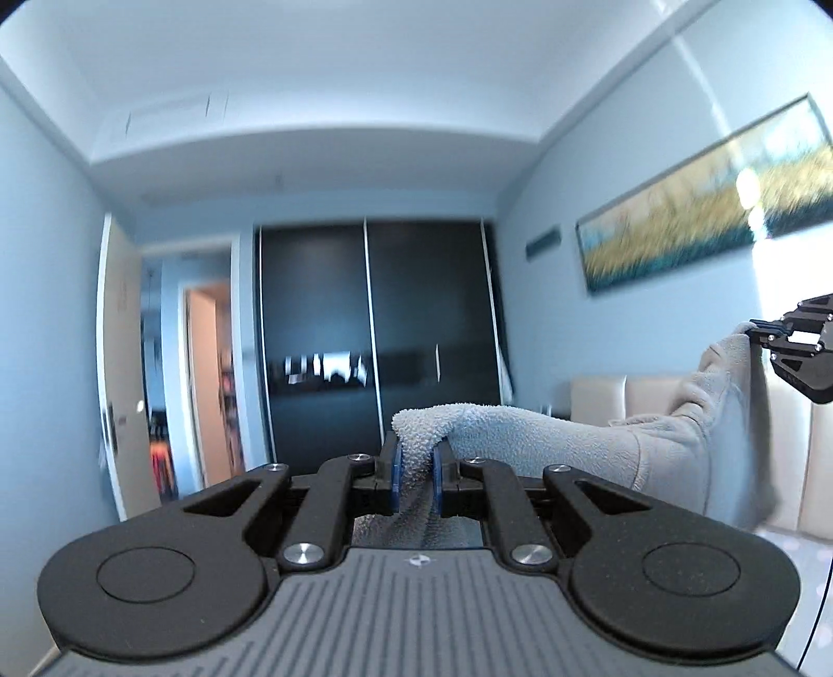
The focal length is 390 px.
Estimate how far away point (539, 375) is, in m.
2.418
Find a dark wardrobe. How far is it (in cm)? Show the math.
Position in the image: (380, 318)
Edge pixels: (263, 352), (497, 335)
Size in pixels = √((497 − 263)² + (352 − 335)²) = 235 px
True size ≈ 166.1 cm
Distance = focal length × true size ÷ size in pixels = 390 × 166.1 ÷ 235 = 275.7 cm
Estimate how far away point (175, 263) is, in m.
3.184
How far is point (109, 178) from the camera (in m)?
1.561
